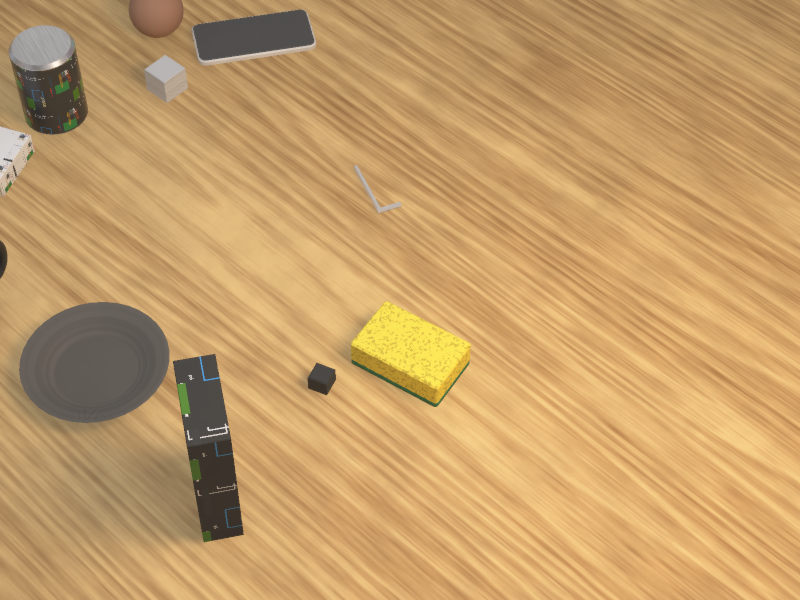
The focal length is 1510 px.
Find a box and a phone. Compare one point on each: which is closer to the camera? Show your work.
Box: pixel (209, 447), depth ≈ 131.4 cm
Phone: pixel (253, 37), depth ≈ 186.4 cm
Comparison: 131.4 < 186.4
Closer to the camera: box
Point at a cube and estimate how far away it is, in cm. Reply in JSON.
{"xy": [321, 379], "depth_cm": 153.2}
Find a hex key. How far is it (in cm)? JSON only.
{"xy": [371, 194], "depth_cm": 171.0}
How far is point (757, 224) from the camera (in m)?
1.699
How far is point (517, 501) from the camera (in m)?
1.472
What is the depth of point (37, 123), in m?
1.751
